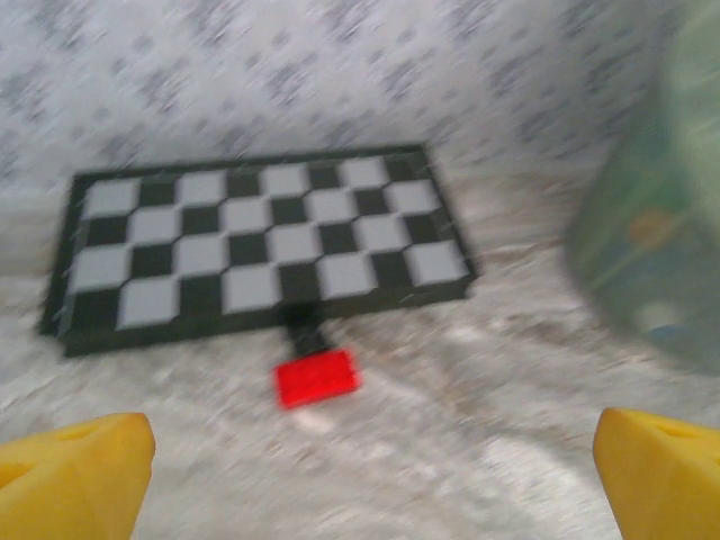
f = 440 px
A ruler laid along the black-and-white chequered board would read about 13.5 inches.
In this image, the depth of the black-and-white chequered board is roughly 15.3 inches.
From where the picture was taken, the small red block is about 13.5 inches away.
